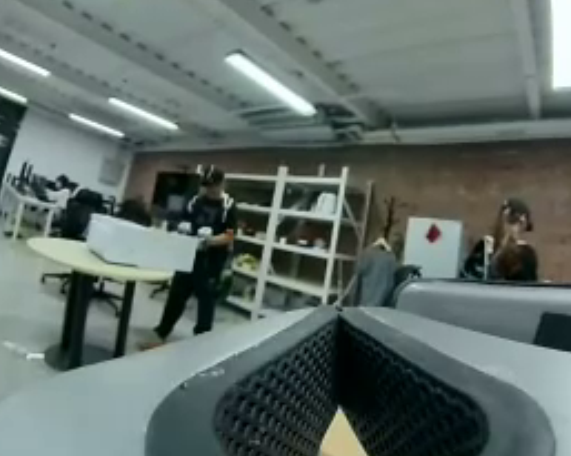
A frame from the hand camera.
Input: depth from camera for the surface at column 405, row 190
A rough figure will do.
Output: 3.8 m
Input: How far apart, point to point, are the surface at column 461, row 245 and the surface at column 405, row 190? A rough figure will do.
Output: 1.1 m
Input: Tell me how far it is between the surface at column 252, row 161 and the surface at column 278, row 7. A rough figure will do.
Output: 3.4 m
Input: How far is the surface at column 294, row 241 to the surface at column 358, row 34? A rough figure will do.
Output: 2.7 m
